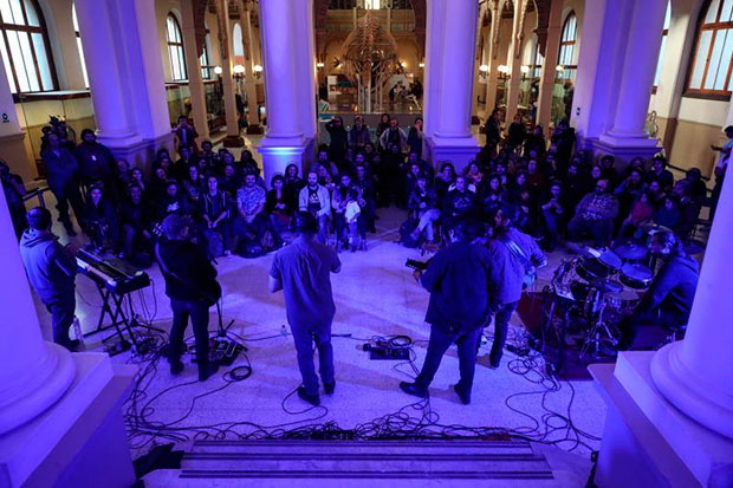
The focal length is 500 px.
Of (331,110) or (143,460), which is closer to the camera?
(143,460)

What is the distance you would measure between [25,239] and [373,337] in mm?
3476

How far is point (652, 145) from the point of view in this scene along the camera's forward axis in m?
9.48

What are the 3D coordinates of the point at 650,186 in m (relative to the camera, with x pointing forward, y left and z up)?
(7.44, -4.21, 0.86)

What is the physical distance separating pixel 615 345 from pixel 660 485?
10.6 ft

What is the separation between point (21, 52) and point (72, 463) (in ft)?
47.7

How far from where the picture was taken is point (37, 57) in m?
13.7

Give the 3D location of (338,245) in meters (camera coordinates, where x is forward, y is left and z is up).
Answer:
(8.16, 0.45, -0.02)

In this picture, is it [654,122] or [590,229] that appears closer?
[590,229]

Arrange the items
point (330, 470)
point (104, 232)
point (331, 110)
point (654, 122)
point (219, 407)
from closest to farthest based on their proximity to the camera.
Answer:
point (330, 470)
point (219, 407)
point (104, 232)
point (654, 122)
point (331, 110)

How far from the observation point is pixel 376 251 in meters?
8.09

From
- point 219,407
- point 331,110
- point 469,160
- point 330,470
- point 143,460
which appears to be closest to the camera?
point 330,470

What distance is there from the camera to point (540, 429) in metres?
4.18

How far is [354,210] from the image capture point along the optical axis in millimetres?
7664

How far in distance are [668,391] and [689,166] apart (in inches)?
516

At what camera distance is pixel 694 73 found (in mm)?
13148

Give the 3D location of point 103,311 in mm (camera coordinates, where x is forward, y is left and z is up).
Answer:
(5426, 2844, -729)

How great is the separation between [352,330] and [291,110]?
5185mm

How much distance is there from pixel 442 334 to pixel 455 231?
0.88 meters

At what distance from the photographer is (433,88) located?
1148 centimetres

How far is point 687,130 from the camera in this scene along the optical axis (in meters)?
13.2

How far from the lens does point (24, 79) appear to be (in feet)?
43.3

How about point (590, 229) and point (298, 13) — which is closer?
point (590, 229)
